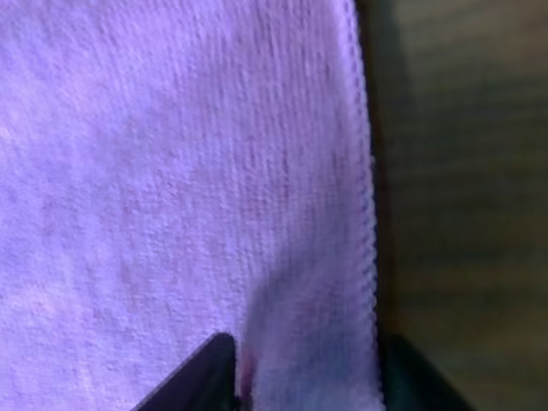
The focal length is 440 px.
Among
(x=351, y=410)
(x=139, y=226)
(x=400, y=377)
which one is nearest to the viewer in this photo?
(x=400, y=377)

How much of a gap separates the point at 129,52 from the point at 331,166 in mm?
63

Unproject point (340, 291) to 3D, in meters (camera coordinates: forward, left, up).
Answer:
(0.099, -0.015, -0.019)

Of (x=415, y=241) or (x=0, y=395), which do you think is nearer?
(x=415, y=241)

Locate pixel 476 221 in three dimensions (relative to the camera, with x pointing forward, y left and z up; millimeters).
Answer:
(86, -41, -3)

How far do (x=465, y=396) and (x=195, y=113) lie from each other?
0.299ft

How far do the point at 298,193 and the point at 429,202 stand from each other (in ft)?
0.100

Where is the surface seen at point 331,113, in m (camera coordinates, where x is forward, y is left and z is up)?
(0.101, -0.013, 0.021)

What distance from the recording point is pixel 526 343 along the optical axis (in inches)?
3.33

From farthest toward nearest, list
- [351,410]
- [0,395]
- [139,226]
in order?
[0,395], [139,226], [351,410]

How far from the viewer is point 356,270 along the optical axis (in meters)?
0.097

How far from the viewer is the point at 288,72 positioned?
105mm

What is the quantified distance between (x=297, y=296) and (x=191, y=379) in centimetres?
3.8

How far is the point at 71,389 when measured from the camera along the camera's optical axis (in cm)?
13.5

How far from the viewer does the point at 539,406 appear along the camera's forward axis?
0.278ft

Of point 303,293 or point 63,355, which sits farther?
point 63,355

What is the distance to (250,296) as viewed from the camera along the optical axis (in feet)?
0.362

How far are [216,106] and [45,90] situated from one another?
56 millimetres

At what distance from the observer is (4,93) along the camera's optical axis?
138mm

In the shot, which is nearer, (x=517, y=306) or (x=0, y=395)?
(x=517, y=306)

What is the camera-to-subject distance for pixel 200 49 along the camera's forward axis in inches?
4.42

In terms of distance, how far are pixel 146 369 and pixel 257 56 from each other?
0.290 ft

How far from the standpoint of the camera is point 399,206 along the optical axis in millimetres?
92
